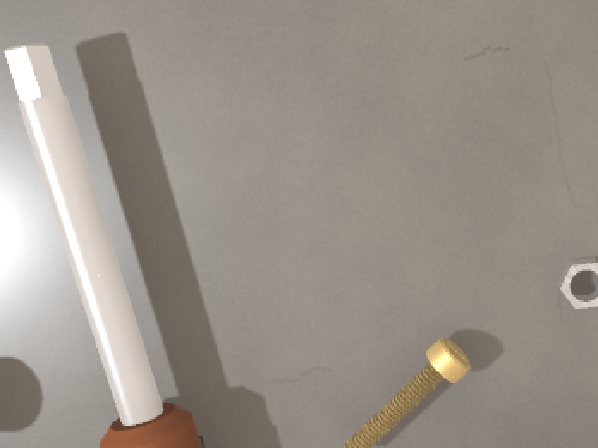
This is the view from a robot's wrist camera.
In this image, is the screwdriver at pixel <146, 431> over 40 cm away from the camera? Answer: No
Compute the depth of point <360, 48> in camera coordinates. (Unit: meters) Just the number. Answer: 0.151
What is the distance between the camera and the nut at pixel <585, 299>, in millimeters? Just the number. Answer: 144
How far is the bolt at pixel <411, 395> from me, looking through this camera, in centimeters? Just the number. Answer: 15.3
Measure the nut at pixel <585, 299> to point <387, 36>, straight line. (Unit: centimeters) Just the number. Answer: 6.9
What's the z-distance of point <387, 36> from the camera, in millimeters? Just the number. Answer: 149
